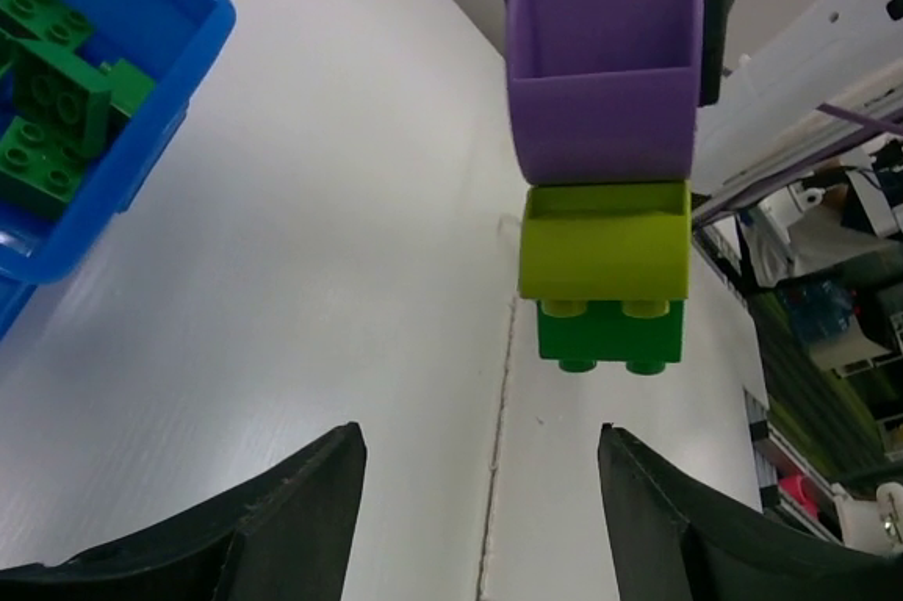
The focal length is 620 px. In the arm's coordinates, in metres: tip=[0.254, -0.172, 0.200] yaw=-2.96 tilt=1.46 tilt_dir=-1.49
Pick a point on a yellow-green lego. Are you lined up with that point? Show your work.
Yellow-green lego: at (603, 241)
Going straight down, the gripper lands at: (175, 578)
Gap right in the picture: about -0.017 m (as if seen from straight overhead; perspective puts the point's pixel right of the landing spot)
Gap up in the picture: about 0.017 m
Picture right, in the arm's axes = (cos(yaw), sin(yaw)) = (cos(-2.96), sin(-2.96)) = (-0.984, -0.181)
Picture up, in the arm's axes = (-sin(yaw), cos(yaw)) = (0.181, -0.984)
Move = gap right * picture right + gap up * picture up = -0.017 * (-0.984, -0.181) + 0.017 * (0.181, -0.984) = (0.020, -0.014) m
Goal = tip + move = (0.254, -0.172) + (0.020, -0.014) = (0.274, -0.186) m
Length of the move = sqrt(0.020^2 + (-0.014)^2) = 0.024 m
Lined up (within 0.02 m)? 0.024 >= 0.02, so no
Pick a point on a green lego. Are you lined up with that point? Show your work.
Green lego: at (39, 169)
Going straight down, the gripper lands at: (175, 578)
Gap right in the picture: about -0.110 m
Gap up in the picture: about 0.156 m
Picture right, in the arm's axes = (cos(yaw), sin(yaw)) = (cos(-2.96), sin(-2.96)) = (-0.984, -0.181)
Picture up, in the arm's axes = (-sin(yaw), cos(yaw)) = (0.181, -0.984)
Move = gap right * picture right + gap up * picture up = -0.110 * (-0.984, -0.181) + 0.156 * (0.181, -0.984) = (0.136, -0.134) m
Goal = tip + move = (0.254, -0.172) + (0.136, -0.134) = (0.390, -0.306) m
Length of the move = sqrt(0.136^2 + (-0.134)^2) = 0.191 m
Lined up (within 0.02 m)? 0.191 >= 0.02, so no
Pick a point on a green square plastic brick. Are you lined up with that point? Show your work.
Green square plastic brick: at (60, 91)
Going straight down, the gripper lands at: (175, 578)
Gap right in the picture: about -0.115 m
Gap up in the picture: about 0.187 m
Picture right, in the arm's axes = (cos(yaw), sin(yaw)) = (cos(-2.96), sin(-2.96)) = (-0.984, -0.181)
Picture up, in the arm's axes = (-sin(yaw), cos(yaw)) = (0.181, -0.984)
Move = gap right * picture right + gap up * picture up = -0.115 * (-0.984, -0.181) + 0.187 * (0.181, -0.984) = (0.147, -0.163) m
Goal = tip + move = (0.254, -0.172) + (0.147, -0.163) = (0.401, -0.335) m
Length of the move = sqrt(0.147^2 + (-0.163)^2) = 0.219 m
Lined up (within 0.02 m)? 0.219 >= 0.02, so no
